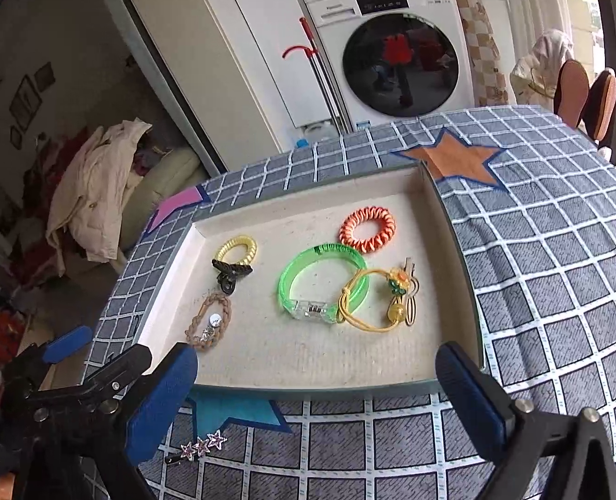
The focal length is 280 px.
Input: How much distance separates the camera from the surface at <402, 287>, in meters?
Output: around 0.194m
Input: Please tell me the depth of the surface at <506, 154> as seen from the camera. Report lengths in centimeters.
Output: around 27.1cm
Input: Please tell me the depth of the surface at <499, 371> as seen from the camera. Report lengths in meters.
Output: around 0.139m
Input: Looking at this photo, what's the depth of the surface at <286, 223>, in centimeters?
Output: around 31.9cm
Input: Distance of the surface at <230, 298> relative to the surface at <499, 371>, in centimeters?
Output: around 23.9cm
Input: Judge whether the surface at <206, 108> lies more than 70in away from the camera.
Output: no
